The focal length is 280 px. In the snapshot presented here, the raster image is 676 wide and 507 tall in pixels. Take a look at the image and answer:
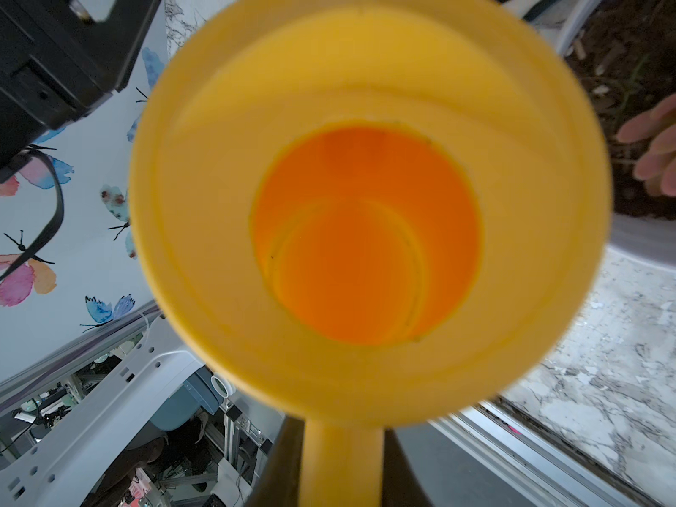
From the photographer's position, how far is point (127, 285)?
559 millimetres

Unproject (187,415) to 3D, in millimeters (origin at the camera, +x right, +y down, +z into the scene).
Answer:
(-724, 724, 1339)

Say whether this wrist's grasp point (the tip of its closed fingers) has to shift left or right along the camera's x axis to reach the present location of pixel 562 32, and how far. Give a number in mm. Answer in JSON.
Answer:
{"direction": "right", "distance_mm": 114}

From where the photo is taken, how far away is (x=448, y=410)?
5.6 cm

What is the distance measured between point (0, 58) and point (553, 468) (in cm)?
51.1

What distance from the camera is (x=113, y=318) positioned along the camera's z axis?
0.553 m

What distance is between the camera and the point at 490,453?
1.174ft

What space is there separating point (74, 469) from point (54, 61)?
1.038 feet

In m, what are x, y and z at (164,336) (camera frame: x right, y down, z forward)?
(-0.195, 0.086, 0.310)

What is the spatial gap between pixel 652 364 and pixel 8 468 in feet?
1.798

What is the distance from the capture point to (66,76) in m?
0.098

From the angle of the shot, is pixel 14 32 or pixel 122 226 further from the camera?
pixel 122 226

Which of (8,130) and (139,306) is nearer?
(8,130)

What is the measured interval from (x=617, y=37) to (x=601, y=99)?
0.080 feet

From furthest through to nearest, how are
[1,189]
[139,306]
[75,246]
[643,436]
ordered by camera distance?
[139,306], [75,246], [1,189], [643,436]

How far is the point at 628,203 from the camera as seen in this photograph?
155 mm

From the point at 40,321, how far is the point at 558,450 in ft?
2.456

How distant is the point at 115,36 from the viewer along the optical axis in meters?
0.099

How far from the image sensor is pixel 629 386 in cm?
25.9

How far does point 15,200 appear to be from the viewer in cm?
37.8

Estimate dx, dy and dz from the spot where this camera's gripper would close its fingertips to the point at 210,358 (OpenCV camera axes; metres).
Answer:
(-0.026, -0.032, -0.040)

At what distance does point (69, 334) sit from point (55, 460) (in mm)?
352

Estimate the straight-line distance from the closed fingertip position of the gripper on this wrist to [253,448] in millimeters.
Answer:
800

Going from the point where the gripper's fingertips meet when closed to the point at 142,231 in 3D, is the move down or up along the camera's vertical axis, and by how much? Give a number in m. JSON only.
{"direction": "up", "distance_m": 0.055}

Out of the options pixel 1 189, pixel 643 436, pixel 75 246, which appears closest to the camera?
pixel 643 436

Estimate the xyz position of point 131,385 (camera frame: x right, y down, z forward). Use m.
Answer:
(-0.211, 0.126, 0.281)

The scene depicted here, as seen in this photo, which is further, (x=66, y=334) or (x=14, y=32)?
(x=66, y=334)
